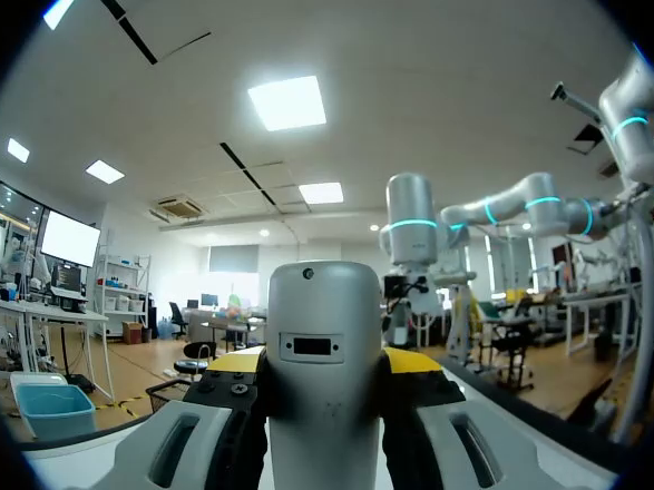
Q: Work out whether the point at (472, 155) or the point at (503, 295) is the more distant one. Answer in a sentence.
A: The point at (503, 295) is further.
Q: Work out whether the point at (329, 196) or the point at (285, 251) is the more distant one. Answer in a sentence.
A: The point at (285, 251) is further.
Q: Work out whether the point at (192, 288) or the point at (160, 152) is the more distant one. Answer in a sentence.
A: The point at (192, 288) is further.
